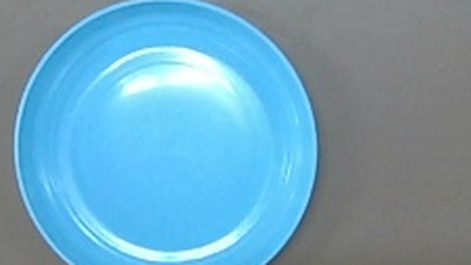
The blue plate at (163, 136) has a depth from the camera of 0.54 m.
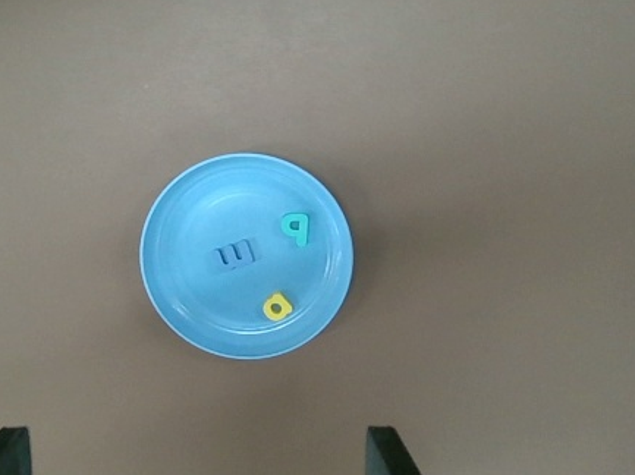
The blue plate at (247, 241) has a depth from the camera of 0.54 m.
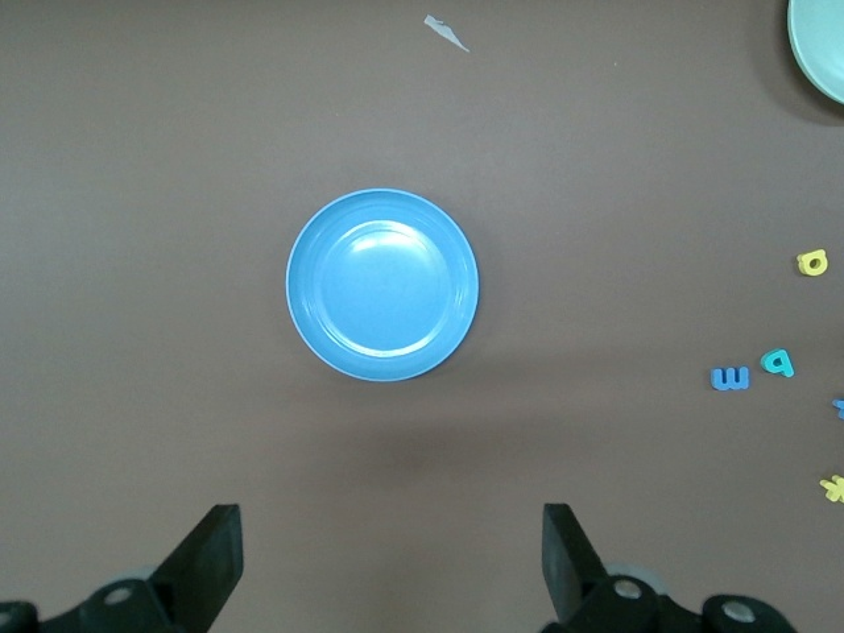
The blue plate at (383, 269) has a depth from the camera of 0.54 m.
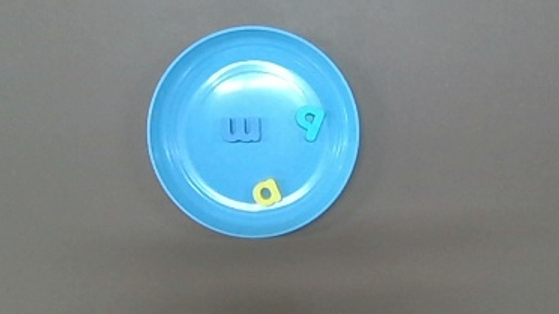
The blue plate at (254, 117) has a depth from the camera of 0.56 m.
